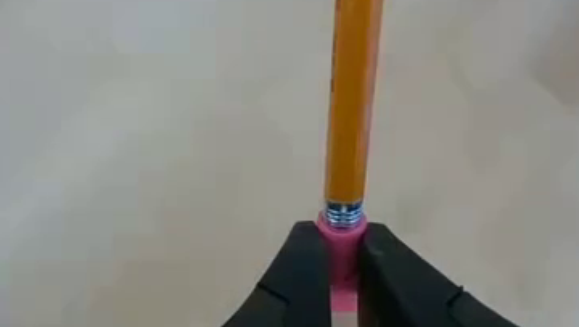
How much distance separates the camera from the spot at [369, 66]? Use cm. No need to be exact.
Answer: 9
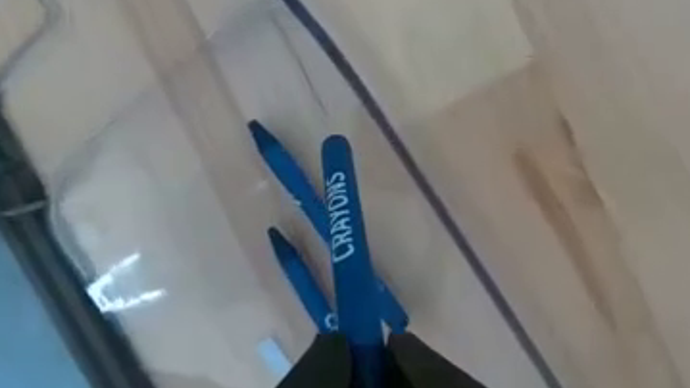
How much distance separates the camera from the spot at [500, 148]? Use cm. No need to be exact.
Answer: 20
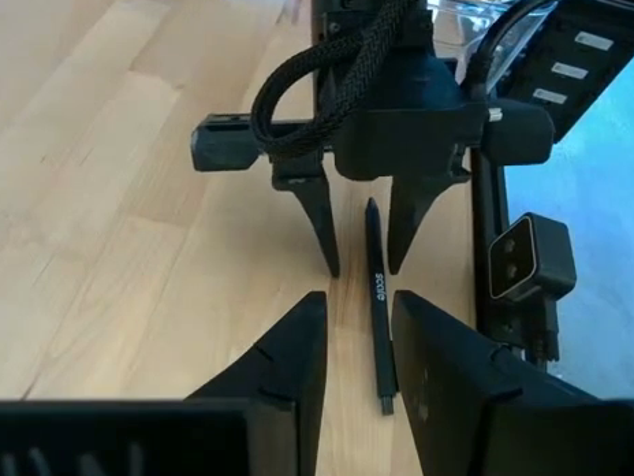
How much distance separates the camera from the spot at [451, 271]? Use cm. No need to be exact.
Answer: 30
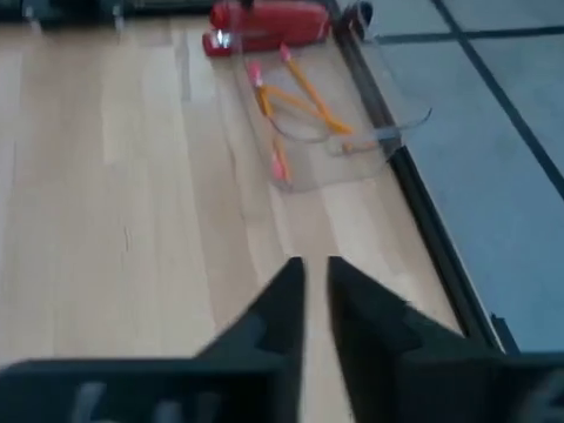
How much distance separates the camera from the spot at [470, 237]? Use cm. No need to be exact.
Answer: 142
